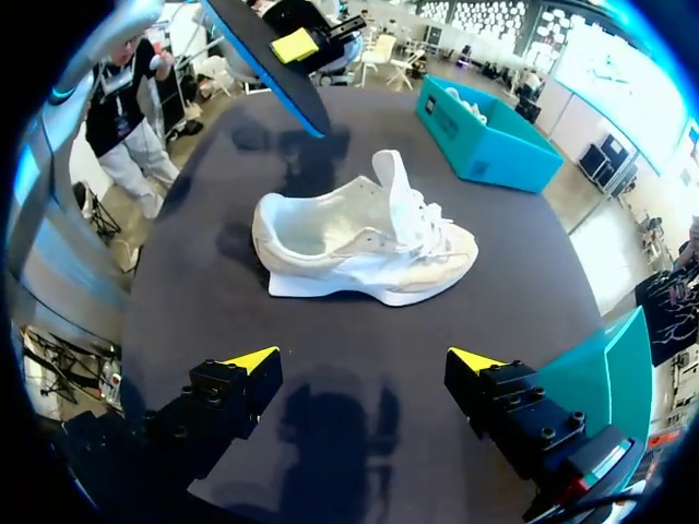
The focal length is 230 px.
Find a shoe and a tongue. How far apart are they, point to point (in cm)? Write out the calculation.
Shoe: at (367, 237), depth ≈ 20.6 cm
Tongue: at (387, 163), depth ≈ 19.0 cm
Offset in the image plane ≈ 6.8 cm
Depth offset = 20.6 - 19.0 = 1.6 cm
Total distance = sqrt(offset in the image plane^2 + depth offset^2) = sqrt(6.8^2 + 1.6^2) = 7.0 cm
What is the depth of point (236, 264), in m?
0.29
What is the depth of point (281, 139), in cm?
45.2
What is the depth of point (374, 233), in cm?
20.4
